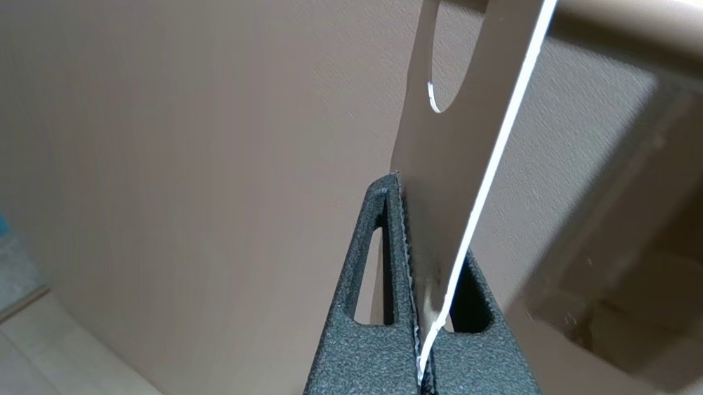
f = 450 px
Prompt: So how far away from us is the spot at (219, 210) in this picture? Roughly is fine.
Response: 0.37 metres, roughly.

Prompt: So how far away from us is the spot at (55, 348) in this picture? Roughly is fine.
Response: 1.04 metres, roughly.

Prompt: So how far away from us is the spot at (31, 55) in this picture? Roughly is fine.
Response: 0.41 metres, roughly.

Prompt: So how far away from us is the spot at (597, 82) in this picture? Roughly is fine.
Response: 0.16 metres, roughly.

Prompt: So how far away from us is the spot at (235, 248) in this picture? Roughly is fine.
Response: 0.39 metres, roughly.

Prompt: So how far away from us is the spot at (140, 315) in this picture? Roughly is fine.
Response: 0.70 metres, roughly.

